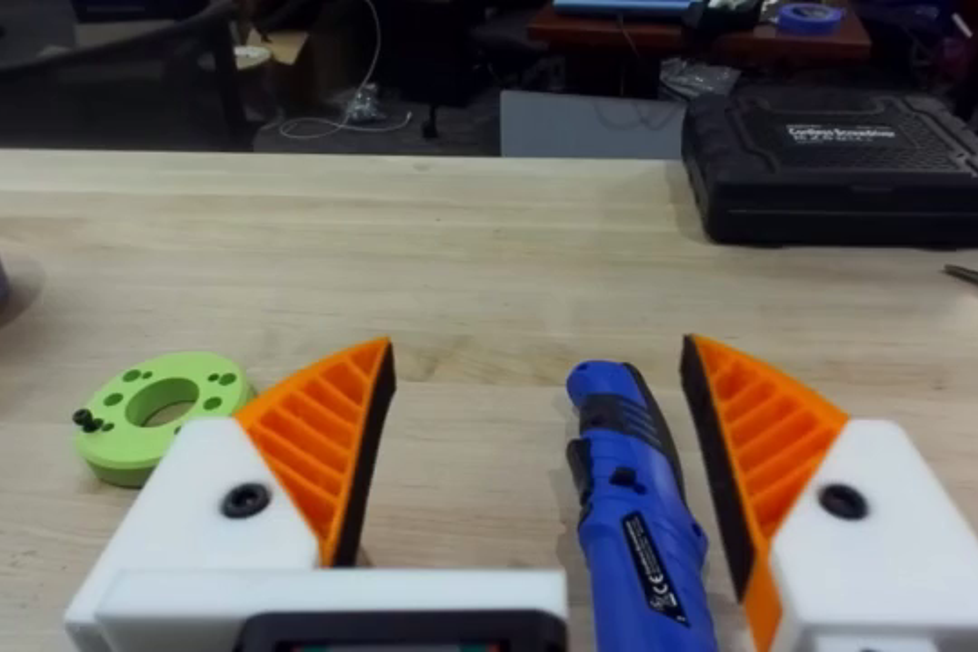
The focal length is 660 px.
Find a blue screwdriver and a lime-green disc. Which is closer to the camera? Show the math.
Blue screwdriver: at (636, 489), depth ≈ 29.9 cm
Lime-green disc: at (158, 408), depth ≈ 38.6 cm
Comparison: 29.9 < 38.6
Answer: blue screwdriver
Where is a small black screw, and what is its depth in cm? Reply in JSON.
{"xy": [82, 421], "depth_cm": 34.8}
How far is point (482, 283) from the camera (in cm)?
48.5
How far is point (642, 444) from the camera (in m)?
0.318
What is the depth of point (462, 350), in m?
0.429
